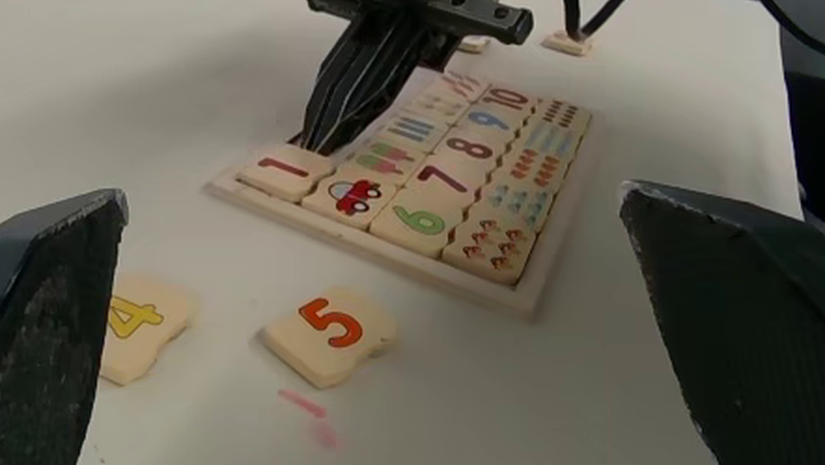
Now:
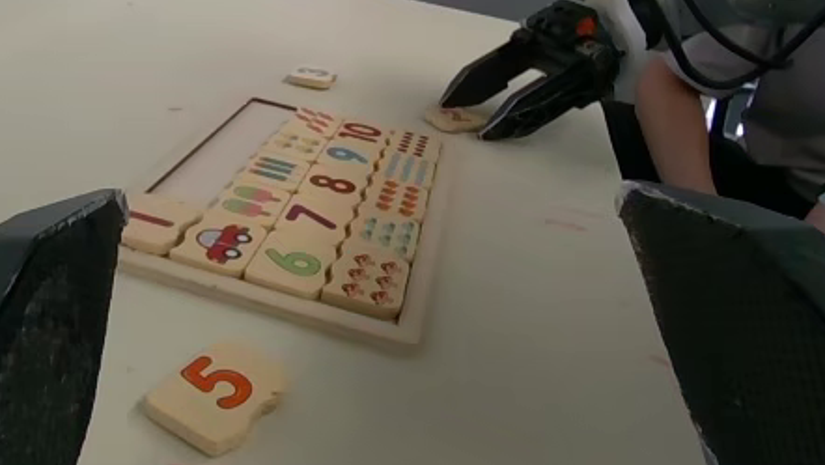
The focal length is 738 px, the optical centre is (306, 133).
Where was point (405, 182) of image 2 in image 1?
[546, 151]
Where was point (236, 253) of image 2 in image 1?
[364, 206]
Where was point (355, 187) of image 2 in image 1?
[492, 153]
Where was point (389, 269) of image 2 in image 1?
[513, 237]
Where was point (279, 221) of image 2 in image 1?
[410, 180]
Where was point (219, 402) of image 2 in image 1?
[330, 341]
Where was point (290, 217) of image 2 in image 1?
[421, 177]
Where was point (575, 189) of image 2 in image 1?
[737, 173]
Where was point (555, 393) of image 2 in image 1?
[671, 378]
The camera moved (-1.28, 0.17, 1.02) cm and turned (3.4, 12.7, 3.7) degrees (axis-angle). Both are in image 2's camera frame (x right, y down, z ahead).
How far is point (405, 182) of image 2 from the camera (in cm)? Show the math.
In image 1: (546, 151)
Lens distortion: small
Without the rotation = (546, 151) rotated by (-3.4, -12.7, -3.7) degrees = (377, 184)
Disparity in x = 377 - 405 = -28 px
Pixels from centre = 377 - 306 = 71 px
Depth = (focal length × move right - pixels from centre × move ahead) / disparity = (738 × (-1.28) - 71 × 1.02) / (-28) = (-944.64 - 72.42) / (-28) = -1017.06 / (-28) = 36.3 cm
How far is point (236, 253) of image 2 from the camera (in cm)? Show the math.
In image 1: (364, 206)
Lens distortion: small
Without the rotation = (364, 206) rotated by (-3.4, -12.7, -3.7) degrees = (206, 253)
Disparity in x = 206 - 236 = -30 px
Pixels from centre = 206 - 306 = -100 px
Depth = (focal length × move right - pixels from centre × move ahead) / disparity = (738 × (-1.28) - (-100) × 1.02) / (-30) = (-944.64 - (-102)) / (-30) = -842.64 / (-30) = 28.1 cm
